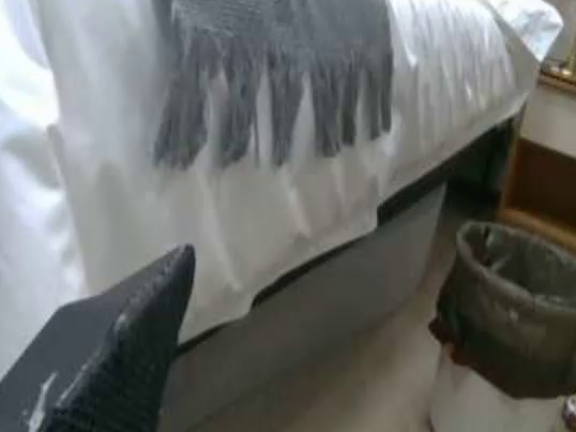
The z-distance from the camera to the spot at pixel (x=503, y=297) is 27.8 in.
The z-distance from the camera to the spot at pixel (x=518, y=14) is 54.0 in.
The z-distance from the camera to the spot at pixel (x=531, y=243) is 35.1 in.
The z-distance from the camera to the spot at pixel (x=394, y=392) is 36.4 in.
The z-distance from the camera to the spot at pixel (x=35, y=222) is 11.9 in.
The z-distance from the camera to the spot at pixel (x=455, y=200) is 74.2 in.
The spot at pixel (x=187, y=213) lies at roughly 18.3 in from the camera.
